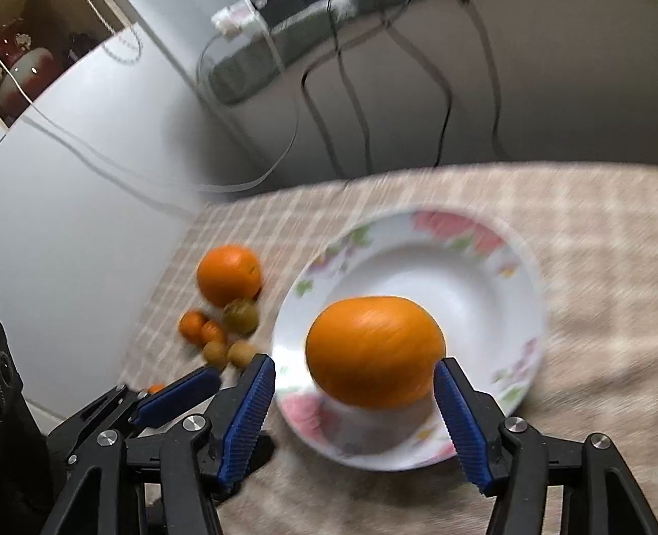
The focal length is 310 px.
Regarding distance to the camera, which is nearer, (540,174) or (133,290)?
(540,174)

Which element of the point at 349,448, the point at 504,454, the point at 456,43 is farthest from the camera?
the point at 456,43

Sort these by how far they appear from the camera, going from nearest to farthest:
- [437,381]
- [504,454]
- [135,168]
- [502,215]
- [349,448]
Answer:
1. [504,454]
2. [437,381]
3. [349,448]
4. [502,215]
5. [135,168]

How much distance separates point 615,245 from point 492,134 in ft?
0.824

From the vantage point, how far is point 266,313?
28.3 cm

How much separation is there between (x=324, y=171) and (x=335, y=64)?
0.677 feet

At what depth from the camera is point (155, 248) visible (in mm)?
468

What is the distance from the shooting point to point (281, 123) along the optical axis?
48.7cm

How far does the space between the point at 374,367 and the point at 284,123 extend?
1.537 ft

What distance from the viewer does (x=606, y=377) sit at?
11.1 centimetres

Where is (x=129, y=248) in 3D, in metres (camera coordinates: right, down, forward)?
(-0.322, -0.035, 0.432)

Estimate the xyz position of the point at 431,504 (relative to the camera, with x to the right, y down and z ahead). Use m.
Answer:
(0.052, 0.124, 0.123)

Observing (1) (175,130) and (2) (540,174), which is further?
(1) (175,130)

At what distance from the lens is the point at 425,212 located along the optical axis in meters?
0.212

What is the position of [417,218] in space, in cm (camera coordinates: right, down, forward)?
(6.2, -3.5, 21.5)

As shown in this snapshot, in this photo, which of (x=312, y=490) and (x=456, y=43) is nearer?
(x=312, y=490)

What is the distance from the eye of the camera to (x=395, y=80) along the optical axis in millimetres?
345

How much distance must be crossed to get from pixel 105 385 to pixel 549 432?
563mm

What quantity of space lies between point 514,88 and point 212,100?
488 mm

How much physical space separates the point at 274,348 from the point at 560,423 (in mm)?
185

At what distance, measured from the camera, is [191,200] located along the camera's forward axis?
1.688ft

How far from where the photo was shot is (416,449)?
0.128 m

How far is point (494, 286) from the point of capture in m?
0.165
